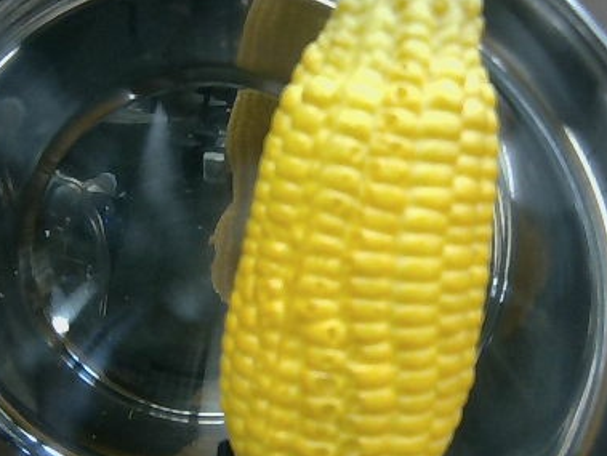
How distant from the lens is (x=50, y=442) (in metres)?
0.262

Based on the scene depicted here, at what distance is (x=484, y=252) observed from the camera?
125mm

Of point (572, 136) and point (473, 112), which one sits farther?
point (572, 136)

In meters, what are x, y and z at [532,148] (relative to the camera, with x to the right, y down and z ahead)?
(0.058, -0.020, 0.191)

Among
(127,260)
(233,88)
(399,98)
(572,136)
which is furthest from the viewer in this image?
(127,260)

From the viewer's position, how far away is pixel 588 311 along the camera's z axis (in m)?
0.199

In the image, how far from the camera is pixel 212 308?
27.0cm

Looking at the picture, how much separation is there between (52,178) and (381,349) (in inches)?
6.50

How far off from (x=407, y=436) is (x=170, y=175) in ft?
0.499

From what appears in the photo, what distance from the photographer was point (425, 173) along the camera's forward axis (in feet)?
0.381

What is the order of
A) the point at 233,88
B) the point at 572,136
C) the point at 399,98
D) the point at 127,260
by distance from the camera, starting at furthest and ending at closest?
1. the point at 127,260
2. the point at 233,88
3. the point at 572,136
4. the point at 399,98

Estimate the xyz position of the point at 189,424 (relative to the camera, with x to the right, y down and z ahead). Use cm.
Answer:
(-4.4, 7.5, 28.3)

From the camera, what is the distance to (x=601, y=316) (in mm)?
195

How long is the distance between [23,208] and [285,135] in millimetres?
159

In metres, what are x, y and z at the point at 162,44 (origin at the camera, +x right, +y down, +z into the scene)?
(-0.044, -0.057, 0.228)

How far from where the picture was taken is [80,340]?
26.9 centimetres

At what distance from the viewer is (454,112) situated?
0.381 ft

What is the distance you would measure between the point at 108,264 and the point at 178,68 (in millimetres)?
76

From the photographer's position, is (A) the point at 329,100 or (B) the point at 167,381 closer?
(A) the point at 329,100

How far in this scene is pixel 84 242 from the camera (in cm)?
25.9

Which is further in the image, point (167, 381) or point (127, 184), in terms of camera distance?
point (167, 381)
